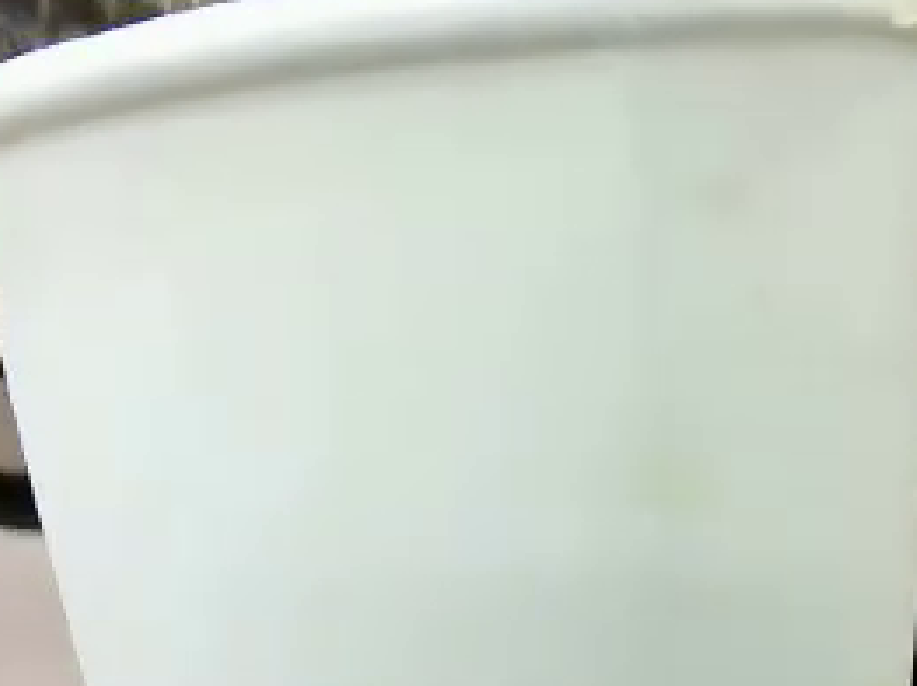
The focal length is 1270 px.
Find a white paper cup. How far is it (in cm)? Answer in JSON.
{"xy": [463, 320], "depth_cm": 7.1}
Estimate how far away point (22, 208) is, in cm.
7.6
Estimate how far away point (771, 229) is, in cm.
7.2
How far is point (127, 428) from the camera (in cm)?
7.8
